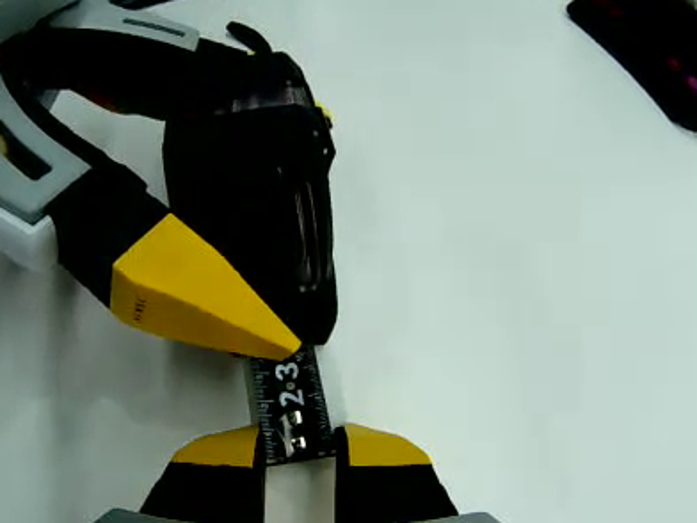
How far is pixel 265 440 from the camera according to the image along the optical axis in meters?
0.101

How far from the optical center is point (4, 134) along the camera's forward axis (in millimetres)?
68

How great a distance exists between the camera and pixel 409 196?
0.184 meters

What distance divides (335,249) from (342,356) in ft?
0.158

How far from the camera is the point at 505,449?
129 millimetres

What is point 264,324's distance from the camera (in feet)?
0.312

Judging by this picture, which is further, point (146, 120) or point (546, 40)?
point (546, 40)

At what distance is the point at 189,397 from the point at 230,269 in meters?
0.072

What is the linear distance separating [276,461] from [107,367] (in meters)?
0.088

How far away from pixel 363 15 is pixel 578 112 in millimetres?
199

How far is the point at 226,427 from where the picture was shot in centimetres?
12.8

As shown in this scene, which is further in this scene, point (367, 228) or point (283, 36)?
point (283, 36)

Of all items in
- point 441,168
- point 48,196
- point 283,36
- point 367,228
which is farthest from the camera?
point 283,36

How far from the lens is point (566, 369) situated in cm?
14.5

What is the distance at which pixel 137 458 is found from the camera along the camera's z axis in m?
0.117

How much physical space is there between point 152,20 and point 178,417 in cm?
17.5

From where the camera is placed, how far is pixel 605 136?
0.744 ft

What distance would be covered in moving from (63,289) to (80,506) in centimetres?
10.7

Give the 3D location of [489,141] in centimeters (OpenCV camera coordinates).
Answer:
(8.7, -7.0, 20.8)

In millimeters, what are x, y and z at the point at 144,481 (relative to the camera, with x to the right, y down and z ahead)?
(-75, 88, 113)

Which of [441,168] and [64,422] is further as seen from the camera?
[441,168]

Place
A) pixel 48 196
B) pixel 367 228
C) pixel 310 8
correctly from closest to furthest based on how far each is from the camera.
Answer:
pixel 48 196
pixel 367 228
pixel 310 8

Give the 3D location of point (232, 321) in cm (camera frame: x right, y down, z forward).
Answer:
(-2.8, 1.5, 8.9)
